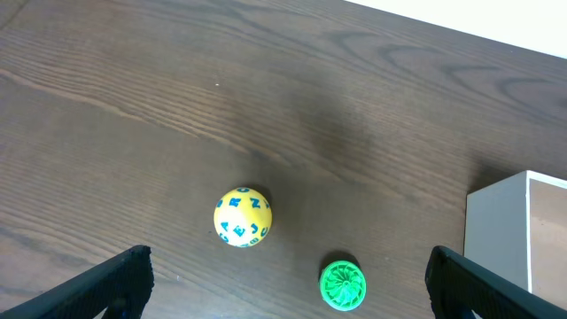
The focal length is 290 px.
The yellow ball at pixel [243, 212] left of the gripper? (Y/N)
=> Y.
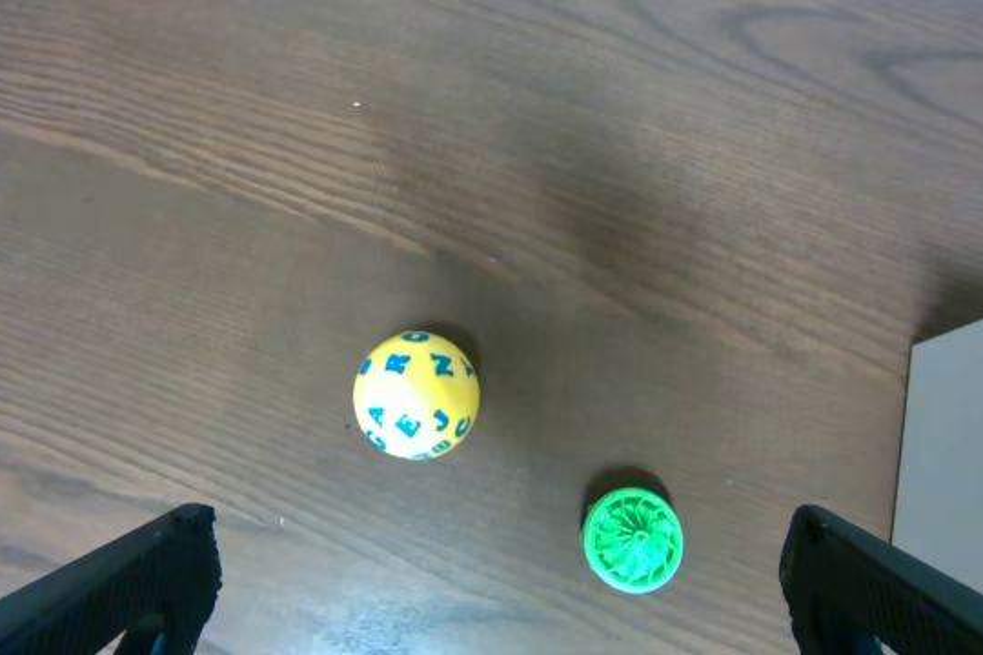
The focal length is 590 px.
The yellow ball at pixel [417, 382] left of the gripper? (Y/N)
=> Y.
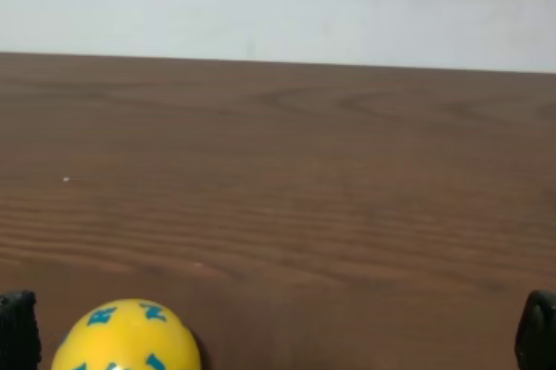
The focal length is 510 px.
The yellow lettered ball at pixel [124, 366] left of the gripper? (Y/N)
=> Y.
